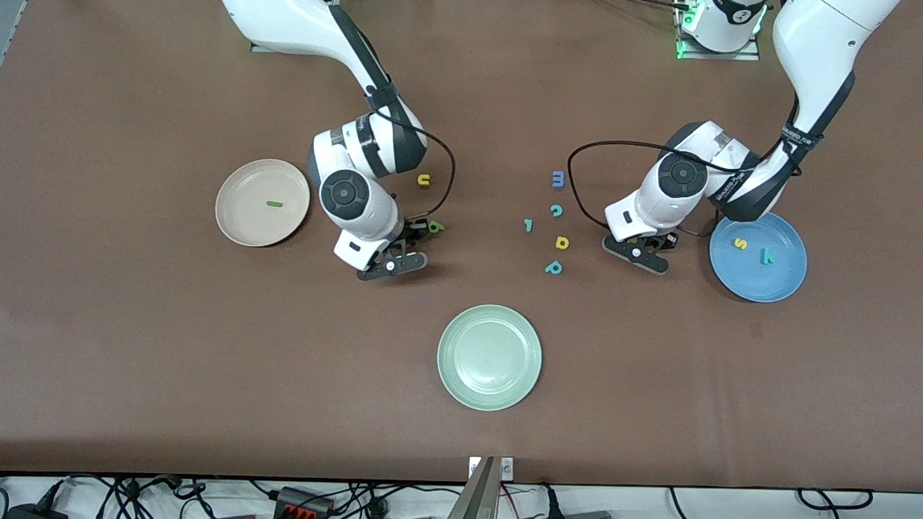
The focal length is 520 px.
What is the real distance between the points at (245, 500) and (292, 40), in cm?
81.0
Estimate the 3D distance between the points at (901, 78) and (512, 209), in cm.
97.7
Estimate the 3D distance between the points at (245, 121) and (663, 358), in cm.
105.1
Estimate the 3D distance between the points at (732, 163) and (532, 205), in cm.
45.2
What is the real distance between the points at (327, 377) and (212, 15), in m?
0.937
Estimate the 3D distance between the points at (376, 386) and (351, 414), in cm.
6.8
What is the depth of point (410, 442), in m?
0.980
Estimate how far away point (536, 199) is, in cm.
114.1
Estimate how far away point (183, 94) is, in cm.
122.8
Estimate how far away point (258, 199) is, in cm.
113.2
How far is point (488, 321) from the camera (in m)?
1.050
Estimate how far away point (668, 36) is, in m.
1.275
